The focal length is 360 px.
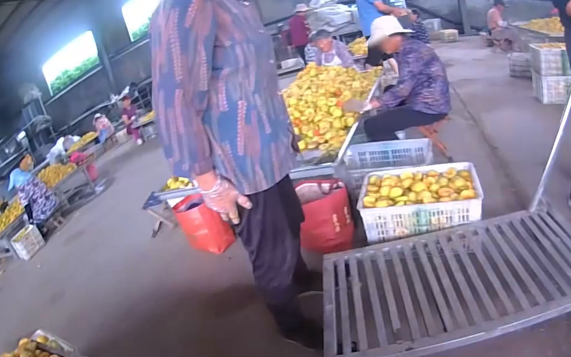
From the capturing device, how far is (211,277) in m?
1.94

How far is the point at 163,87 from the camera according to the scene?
0.76 metres

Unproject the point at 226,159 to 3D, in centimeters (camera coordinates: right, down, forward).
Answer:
(-14.7, -4.7, 87.5)

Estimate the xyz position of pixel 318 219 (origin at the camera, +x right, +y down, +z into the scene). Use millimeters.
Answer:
(163, 202, 1747)

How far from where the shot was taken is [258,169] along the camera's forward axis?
0.93 meters

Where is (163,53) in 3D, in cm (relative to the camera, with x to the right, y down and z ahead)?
(-27.9, -28.1, 73.5)

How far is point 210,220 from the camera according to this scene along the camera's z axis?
2080 millimetres

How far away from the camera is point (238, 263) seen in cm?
198.1

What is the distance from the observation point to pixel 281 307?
1.16 metres

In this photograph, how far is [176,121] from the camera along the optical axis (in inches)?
30.41

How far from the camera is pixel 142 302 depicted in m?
1.88

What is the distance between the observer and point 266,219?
1.01 meters
